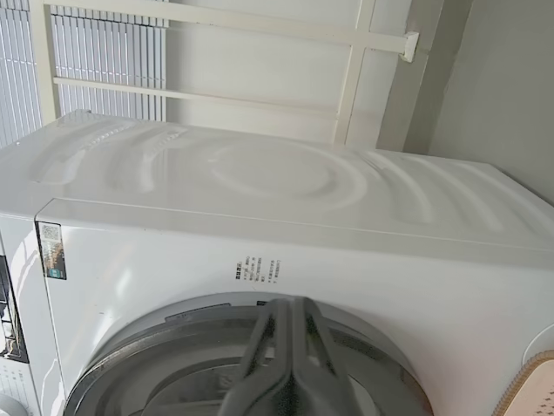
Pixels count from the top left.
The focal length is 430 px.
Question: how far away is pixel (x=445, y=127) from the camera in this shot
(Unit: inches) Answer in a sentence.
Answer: The depth is 41.0 inches.

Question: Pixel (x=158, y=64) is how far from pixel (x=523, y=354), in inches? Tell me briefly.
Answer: ~42.1 inches

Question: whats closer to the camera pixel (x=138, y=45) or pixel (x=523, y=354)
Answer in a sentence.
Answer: Pretty sure it's pixel (x=523, y=354).

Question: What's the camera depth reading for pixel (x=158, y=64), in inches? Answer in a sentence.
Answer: Its depth is about 45.9 inches.

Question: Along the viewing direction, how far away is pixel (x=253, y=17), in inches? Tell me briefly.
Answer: 42.6 inches or so.

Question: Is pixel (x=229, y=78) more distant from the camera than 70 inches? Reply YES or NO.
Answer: NO

